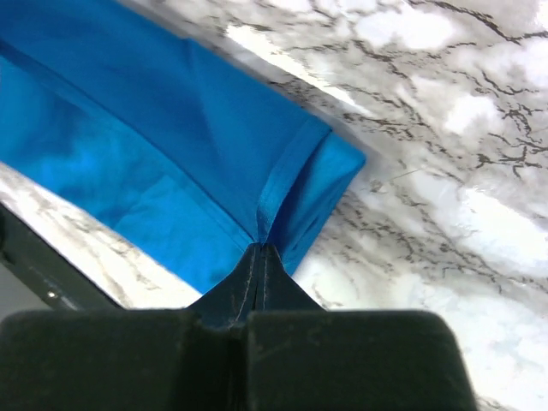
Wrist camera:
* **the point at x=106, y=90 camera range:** 7.6 inches
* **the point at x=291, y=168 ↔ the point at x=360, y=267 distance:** 2.7 inches
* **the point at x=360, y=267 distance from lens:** 7.0 inches
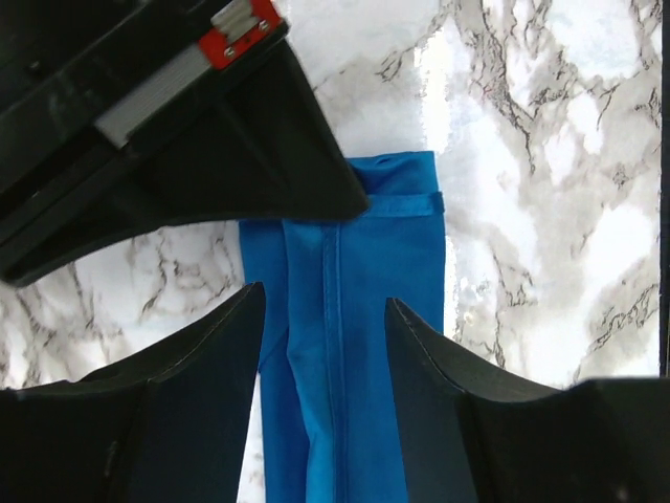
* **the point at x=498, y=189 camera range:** 7.4 inches
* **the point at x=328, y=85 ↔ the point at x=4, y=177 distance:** 5.2 inches
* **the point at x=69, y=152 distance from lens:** 3.8 inches
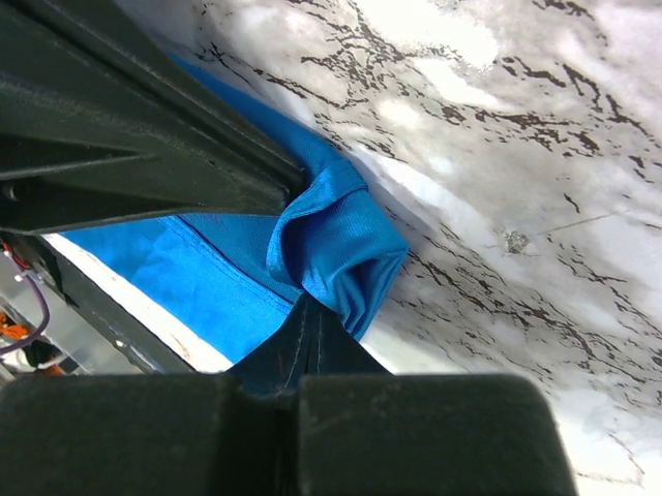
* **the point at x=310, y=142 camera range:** 4.3 inches
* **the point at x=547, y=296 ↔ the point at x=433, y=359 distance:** 2.0 inches
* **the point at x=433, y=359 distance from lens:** 5.4 inches
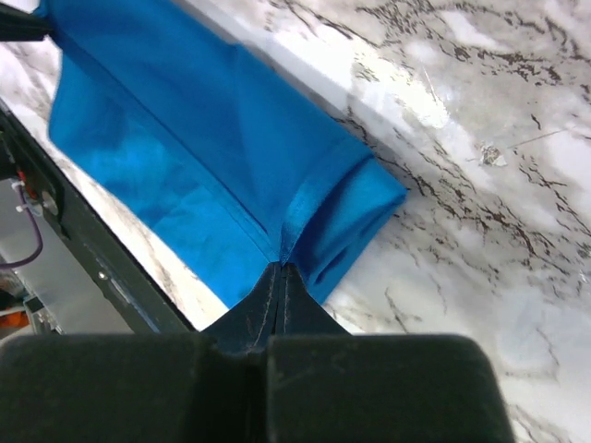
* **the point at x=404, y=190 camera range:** 5.2 inches
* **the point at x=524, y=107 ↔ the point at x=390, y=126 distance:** 1.7 inches
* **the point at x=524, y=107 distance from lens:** 4.2 inches
